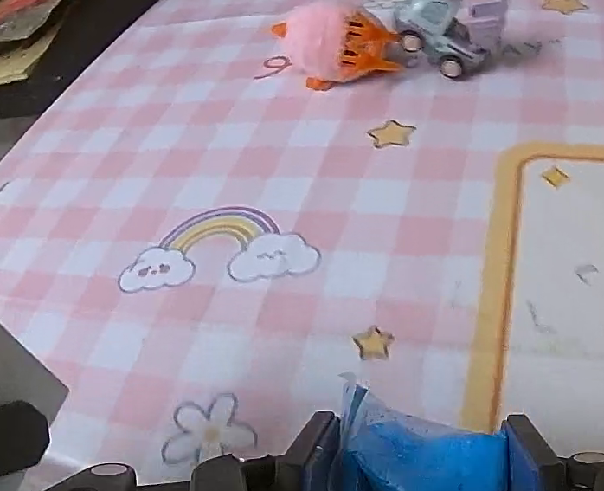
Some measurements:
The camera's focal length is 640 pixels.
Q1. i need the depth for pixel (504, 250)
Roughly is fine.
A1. 282 mm.

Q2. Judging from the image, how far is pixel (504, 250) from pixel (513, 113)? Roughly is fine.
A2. 110 mm.

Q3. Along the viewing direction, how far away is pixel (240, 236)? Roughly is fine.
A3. 328 mm.

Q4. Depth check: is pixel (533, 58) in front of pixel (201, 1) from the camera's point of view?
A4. Yes.

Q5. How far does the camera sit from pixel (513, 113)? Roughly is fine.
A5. 352 mm.

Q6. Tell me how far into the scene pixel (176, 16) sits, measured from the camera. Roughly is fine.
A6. 563 mm.

